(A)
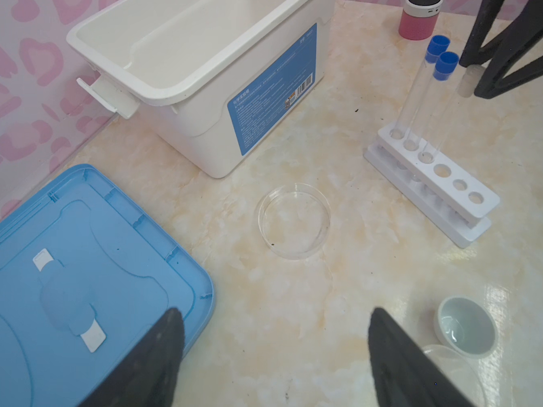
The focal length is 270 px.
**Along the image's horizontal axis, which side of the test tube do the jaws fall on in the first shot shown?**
Left

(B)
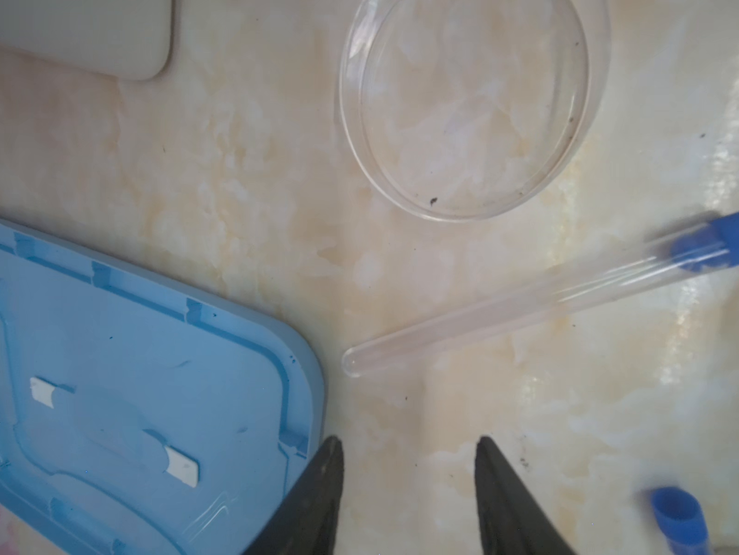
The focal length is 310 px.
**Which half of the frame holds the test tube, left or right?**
Right

